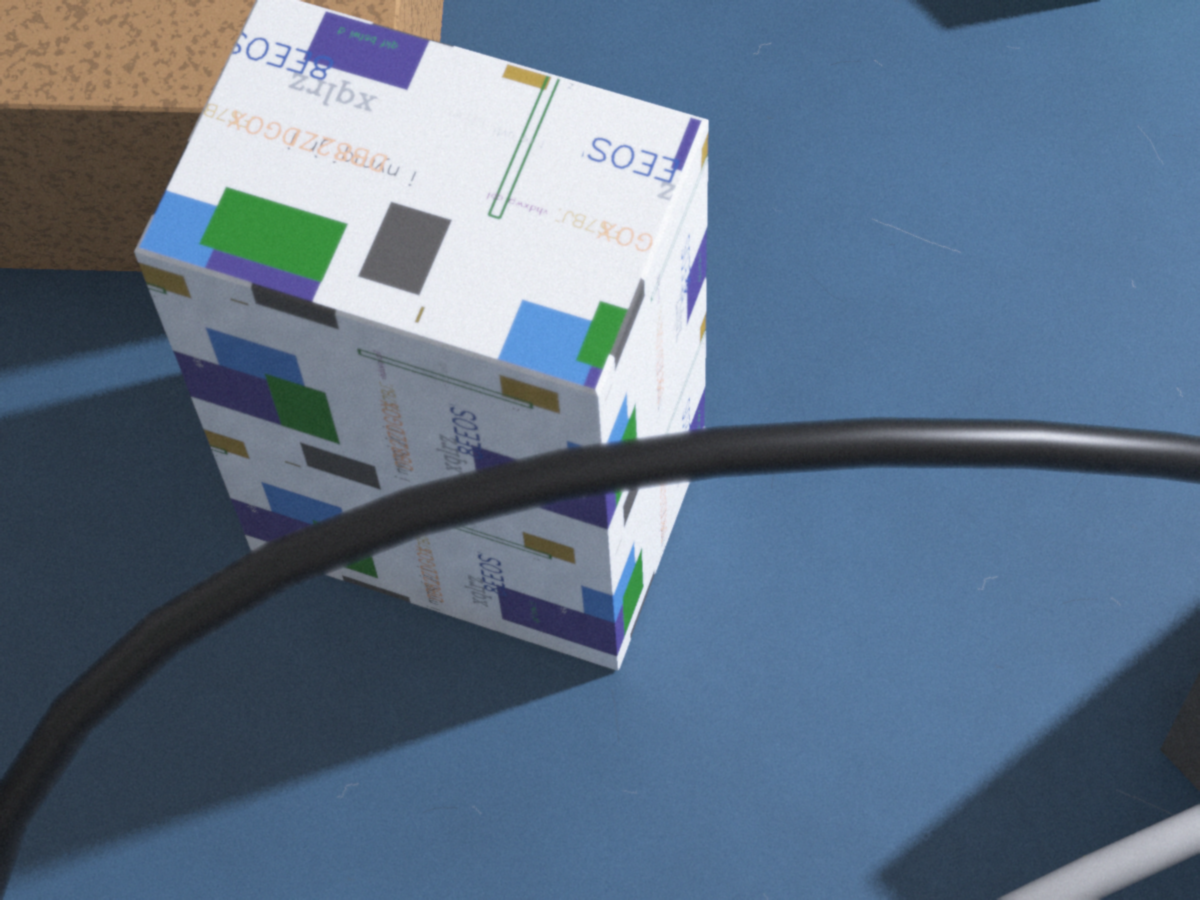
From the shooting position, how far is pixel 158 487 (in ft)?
2.143

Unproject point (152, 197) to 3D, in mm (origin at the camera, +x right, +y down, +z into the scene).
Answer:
(-106, -60, 642)

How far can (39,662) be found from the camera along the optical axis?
0.635 meters

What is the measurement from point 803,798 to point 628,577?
0.067 meters

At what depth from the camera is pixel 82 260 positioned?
0.673 m

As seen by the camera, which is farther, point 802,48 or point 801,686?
point 802,48

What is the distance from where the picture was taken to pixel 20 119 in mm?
612

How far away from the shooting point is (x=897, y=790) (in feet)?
2.022

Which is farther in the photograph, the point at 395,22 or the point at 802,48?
the point at 802,48

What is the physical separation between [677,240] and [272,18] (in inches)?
3.57

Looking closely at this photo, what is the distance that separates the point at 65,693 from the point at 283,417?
0.232 metres

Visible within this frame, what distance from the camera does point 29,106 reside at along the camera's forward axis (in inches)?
23.91

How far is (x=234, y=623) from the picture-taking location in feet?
2.093

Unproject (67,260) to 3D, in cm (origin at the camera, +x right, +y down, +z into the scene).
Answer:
(-13.3, -4.7, 67.3)

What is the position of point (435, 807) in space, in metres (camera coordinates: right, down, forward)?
(-0.038, 0.082, 0.618)

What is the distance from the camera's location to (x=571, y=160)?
51.4cm

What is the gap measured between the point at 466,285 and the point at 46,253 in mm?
202

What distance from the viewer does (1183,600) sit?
0.633 m

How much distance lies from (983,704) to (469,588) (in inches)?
4.80
